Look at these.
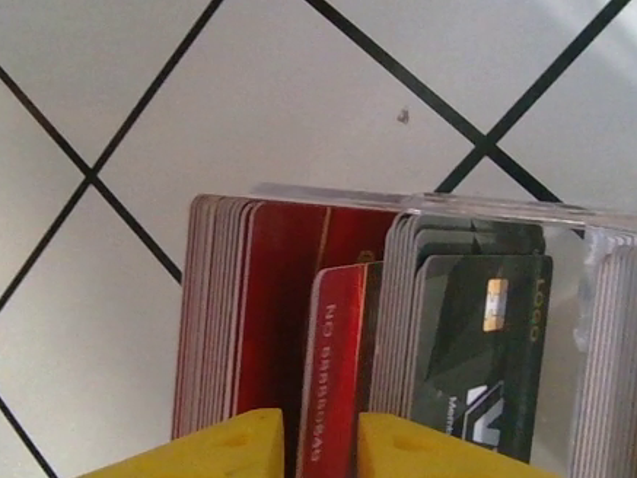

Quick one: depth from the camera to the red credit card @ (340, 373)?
10.6 centimeters

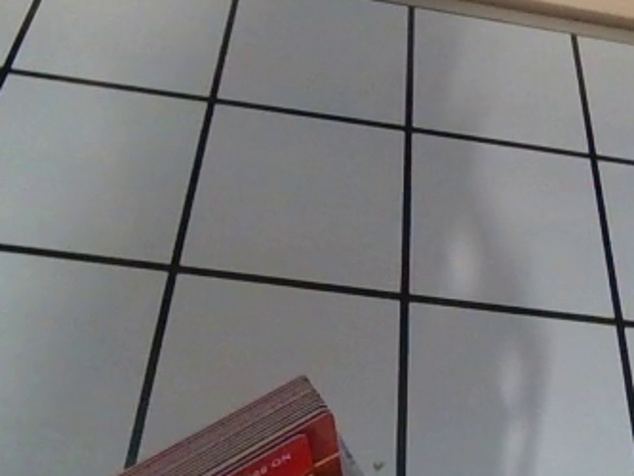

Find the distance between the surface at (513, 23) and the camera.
44.2 centimeters

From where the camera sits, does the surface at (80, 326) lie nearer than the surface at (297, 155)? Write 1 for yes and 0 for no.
1

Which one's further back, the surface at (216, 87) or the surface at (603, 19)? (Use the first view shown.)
the surface at (216, 87)

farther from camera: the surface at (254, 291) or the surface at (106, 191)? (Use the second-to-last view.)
the surface at (106, 191)

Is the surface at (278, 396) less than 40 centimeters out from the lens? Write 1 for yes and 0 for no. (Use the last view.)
1

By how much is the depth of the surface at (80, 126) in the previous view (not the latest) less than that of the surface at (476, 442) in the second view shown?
7.7 centimeters

